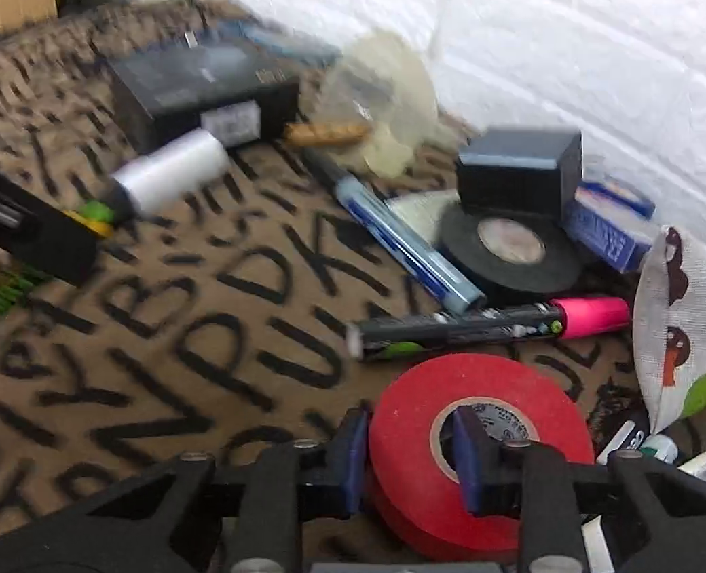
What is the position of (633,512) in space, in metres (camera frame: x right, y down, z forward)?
(0.043, 0.035, 0.064)

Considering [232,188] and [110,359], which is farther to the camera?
[232,188]

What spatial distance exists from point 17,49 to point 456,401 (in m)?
0.52

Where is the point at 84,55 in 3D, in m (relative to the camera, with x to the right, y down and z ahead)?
(-0.238, -0.200, 0.362)

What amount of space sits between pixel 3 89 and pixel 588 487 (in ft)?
1.51

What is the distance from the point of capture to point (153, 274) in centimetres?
19.8

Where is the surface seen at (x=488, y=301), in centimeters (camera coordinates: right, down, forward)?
(5.6, 0.6, 20.4)

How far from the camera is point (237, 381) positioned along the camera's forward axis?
168mm

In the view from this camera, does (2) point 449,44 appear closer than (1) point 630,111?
No

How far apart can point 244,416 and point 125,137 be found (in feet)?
0.64

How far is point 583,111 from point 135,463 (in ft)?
1.01

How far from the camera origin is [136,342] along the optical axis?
6.88 inches

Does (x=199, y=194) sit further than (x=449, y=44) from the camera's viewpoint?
No

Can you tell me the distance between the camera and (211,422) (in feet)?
0.51

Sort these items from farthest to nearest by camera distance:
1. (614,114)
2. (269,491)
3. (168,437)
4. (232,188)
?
(614,114) > (232,188) > (168,437) > (269,491)

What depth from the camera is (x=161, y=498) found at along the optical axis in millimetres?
79

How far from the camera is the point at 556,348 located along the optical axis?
191mm

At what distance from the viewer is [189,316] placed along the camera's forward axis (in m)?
0.18

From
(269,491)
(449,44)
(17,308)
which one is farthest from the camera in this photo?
(449,44)

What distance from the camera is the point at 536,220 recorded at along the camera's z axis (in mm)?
226

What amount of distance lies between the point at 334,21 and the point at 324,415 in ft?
1.16

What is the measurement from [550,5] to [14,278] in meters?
0.33

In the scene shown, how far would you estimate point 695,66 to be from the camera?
0.22 metres
